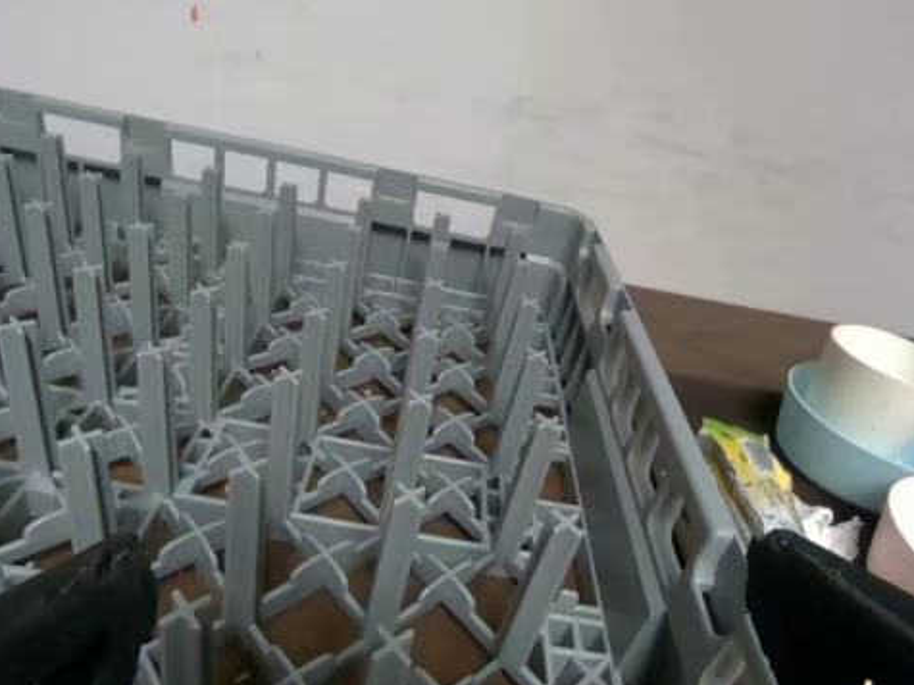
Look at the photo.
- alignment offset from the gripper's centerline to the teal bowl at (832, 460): Right: 23.9 cm, down: 16.0 cm
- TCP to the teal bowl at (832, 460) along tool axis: 24.4 cm
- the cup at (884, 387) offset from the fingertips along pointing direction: 24.8 cm
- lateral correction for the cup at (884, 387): Right
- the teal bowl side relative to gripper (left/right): Right
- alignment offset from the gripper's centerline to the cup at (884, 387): Right: 25.9 cm, down: 11.1 cm
